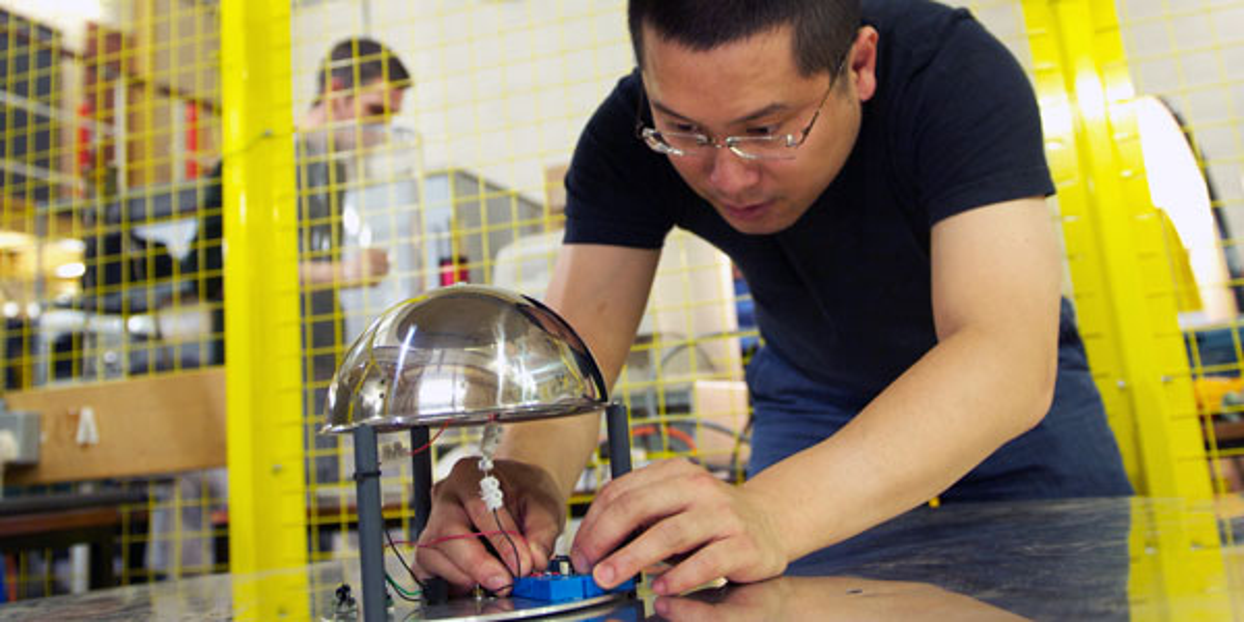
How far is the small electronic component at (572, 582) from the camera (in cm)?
60.8
